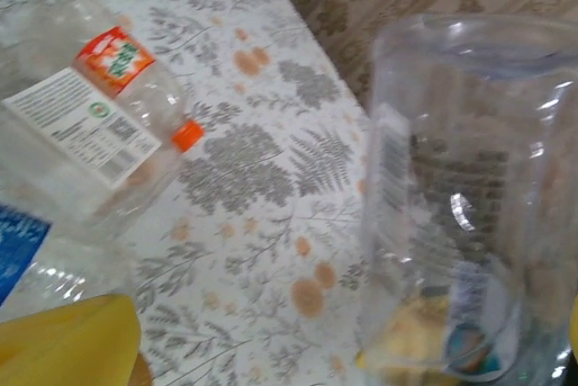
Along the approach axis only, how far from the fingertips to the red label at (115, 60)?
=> Estimated 10.7 inches.
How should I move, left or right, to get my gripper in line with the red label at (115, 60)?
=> Pretty sure it's left.
